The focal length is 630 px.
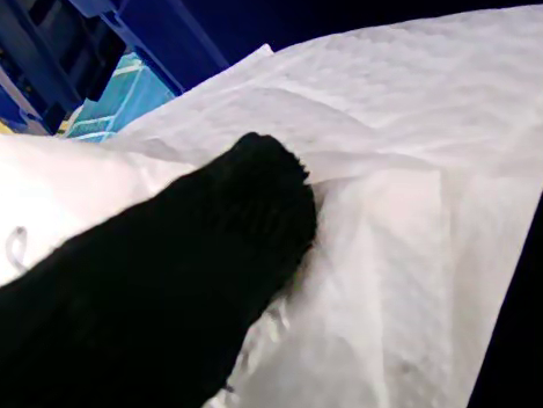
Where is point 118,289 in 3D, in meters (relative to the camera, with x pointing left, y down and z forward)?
(0.016, 0.010, 0.072)

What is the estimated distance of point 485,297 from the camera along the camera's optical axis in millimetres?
98

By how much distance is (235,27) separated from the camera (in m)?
0.288

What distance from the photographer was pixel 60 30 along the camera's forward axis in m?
0.373

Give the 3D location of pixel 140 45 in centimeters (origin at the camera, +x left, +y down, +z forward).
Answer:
(4.9, -6.1, 26.1)

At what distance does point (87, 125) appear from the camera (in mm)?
435

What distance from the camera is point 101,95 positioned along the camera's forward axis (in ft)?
1.458

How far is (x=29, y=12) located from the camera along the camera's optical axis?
13.78 inches

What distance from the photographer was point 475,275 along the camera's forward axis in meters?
0.099

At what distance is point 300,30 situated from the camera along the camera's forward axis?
13.12 inches

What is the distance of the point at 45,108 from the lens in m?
0.390
